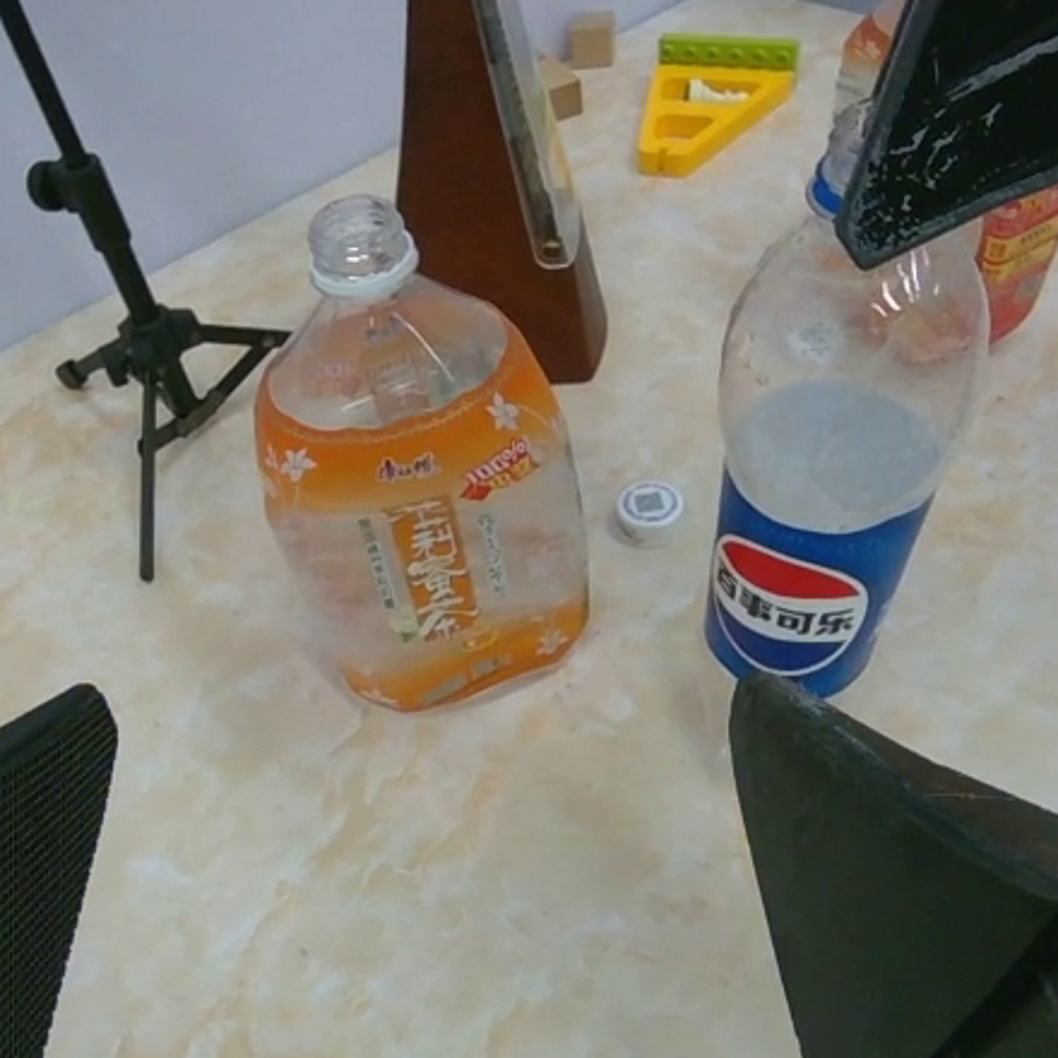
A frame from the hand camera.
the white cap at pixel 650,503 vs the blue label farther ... white cap
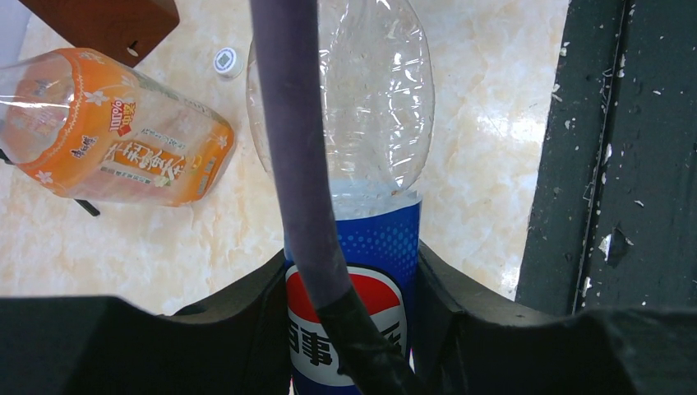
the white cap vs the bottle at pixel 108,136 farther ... white cap
